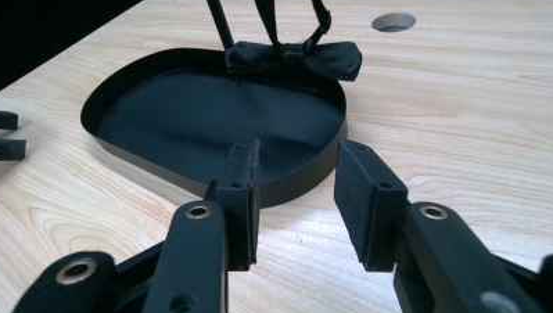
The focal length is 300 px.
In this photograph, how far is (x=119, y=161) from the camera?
297 mm

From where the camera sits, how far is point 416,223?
66 millimetres

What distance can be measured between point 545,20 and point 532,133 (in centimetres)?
17.0

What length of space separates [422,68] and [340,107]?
98 millimetres

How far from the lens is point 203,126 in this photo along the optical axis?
0.989ft

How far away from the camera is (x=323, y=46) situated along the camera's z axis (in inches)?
8.57

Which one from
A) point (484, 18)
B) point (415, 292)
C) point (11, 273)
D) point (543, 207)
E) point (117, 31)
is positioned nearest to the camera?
point (415, 292)

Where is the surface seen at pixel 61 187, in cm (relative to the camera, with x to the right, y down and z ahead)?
(-20.9, 3.0, 29.0)

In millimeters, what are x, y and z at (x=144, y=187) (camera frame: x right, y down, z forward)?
(-116, 28, 265)

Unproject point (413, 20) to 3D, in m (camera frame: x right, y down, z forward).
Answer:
(0.165, -0.165, 0.360)

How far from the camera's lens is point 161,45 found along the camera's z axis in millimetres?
467

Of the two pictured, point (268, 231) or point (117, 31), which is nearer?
point (268, 231)

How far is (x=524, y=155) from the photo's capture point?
20.7cm

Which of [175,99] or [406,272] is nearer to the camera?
[406,272]

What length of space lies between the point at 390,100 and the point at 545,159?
0.384 feet

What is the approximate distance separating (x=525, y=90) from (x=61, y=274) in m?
0.319

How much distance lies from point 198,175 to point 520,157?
0.789 ft

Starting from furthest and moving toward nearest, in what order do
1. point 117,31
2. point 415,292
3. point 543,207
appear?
1. point 117,31
2. point 543,207
3. point 415,292

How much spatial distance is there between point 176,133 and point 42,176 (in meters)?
0.149

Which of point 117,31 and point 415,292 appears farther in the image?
point 117,31

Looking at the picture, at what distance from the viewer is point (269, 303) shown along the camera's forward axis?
0.179 meters

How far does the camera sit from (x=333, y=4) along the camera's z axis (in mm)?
427

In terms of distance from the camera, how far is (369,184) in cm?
7.6
